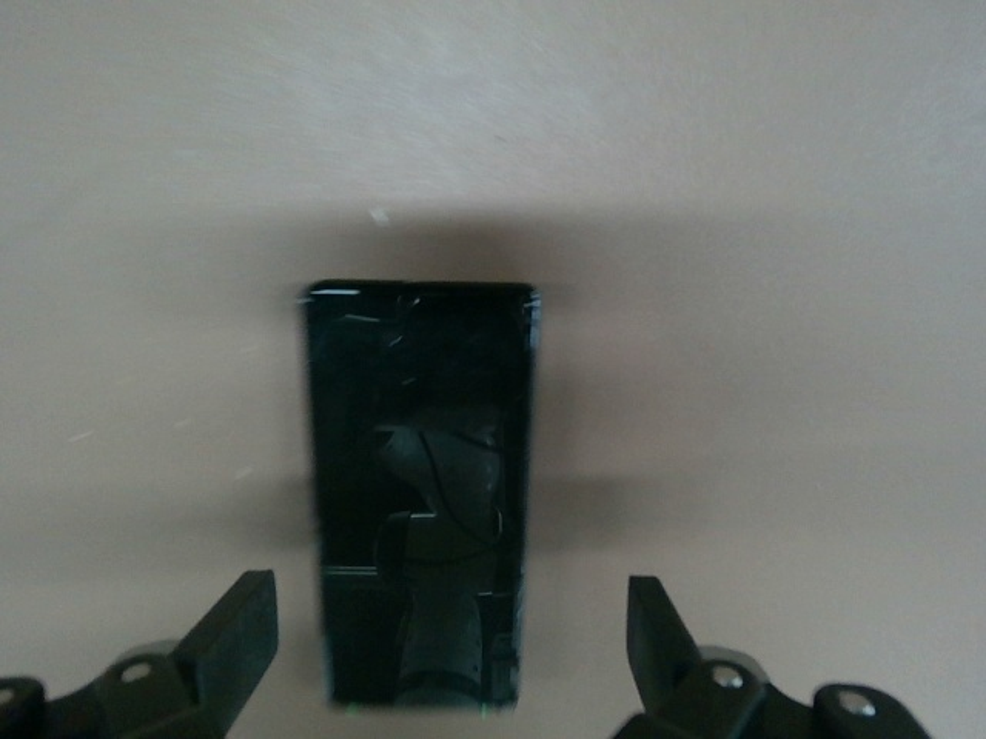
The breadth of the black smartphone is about 6.4 cm.
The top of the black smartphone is 2.2 cm above the table.
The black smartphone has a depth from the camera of 17.0 cm.
